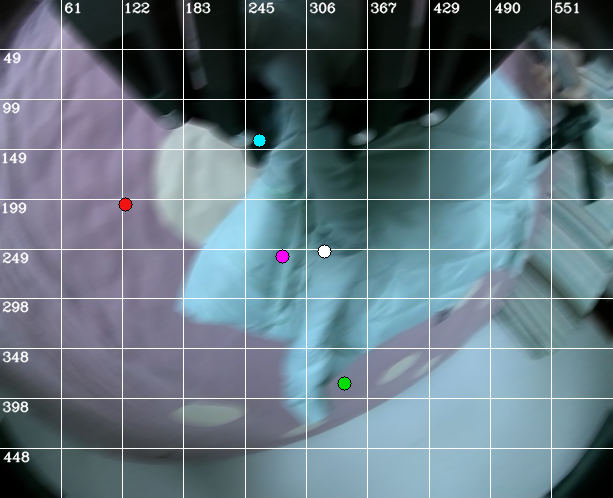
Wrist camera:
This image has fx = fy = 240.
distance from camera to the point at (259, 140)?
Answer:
Roughly 0.079 meters from the viewpoint.
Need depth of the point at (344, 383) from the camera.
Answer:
About 0.334 meters.
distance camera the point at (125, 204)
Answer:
0.102 meters.
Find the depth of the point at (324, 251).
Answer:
0.116 meters from the camera.
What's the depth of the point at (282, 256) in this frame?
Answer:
0.116 meters, roughly.
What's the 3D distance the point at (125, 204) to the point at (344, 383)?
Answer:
My estimate is 0.384 meters.
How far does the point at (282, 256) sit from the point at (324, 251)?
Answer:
They're about 0.021 meters apart.
